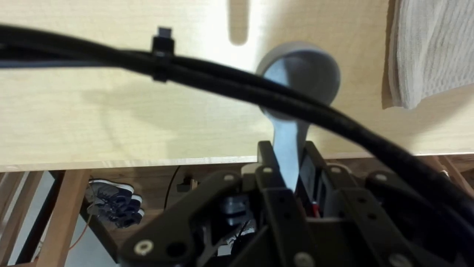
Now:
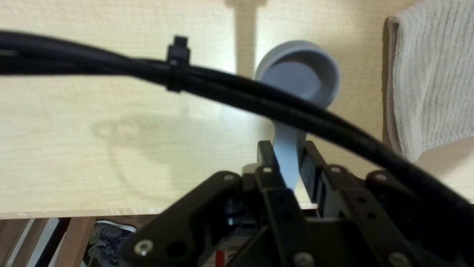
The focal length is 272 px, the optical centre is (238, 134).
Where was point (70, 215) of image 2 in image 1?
[61, 167]
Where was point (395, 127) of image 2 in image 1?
[397, 72]
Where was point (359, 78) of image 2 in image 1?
[362, 17]
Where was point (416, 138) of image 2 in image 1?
[417, 84]
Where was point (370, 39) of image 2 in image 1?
out of view
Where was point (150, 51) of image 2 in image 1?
out of view
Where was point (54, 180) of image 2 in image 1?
[40, 131]
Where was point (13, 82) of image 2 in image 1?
out of view
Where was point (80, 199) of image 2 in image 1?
[70, 151]
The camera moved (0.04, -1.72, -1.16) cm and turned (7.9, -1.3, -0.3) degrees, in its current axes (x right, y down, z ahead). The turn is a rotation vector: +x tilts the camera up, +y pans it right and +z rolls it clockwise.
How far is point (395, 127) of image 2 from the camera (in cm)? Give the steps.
Same point in image 1: (397, 72)
Lens distortion: small
Without the rotation = (397, 72) rotated by (-7.9, 1.3, 0.3) degrees = (402, 111)
Parallax in y = 111 - 127 = -16 px
Pixels from centre = 111 - 134 = -23 px
Depth = (focal length * move down - pixels from centre * move ahead) / parallax = (272 * (-1.72) - (-23) * (-1.16)) / (-16) = (-467.84 - 26.68) / (-16) = -494.52 / (-16) = 30.9 cm
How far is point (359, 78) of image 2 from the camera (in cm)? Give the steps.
Same point in image 1: (362, 17)
Lens distortion: small
Without the rotation = (362, 17) rotated by (-7.9, 1.3, 0.3) degrees = (364, 59)
Parallax in y = 59 - 78 = -19 px
Pixels from centre = 59 - 134 = -75 px
Depth = (focal length * move down - pixels from centre * move ahead) / parallax = (272 * (-1.72) - (-75) * (-1.16)) / (-19) = (-467.84 - 87) / (-19) = -554.84 / (-19) = 29.2 cm
